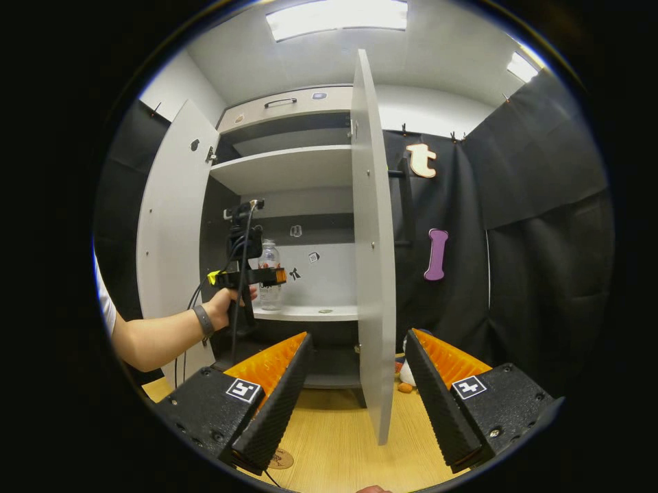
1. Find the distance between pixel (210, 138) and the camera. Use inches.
25.1 in.
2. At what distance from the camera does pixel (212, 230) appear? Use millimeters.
746 mm.
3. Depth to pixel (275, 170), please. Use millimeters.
687 mm.
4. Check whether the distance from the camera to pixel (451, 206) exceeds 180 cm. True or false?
False.
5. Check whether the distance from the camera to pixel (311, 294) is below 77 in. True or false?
True.
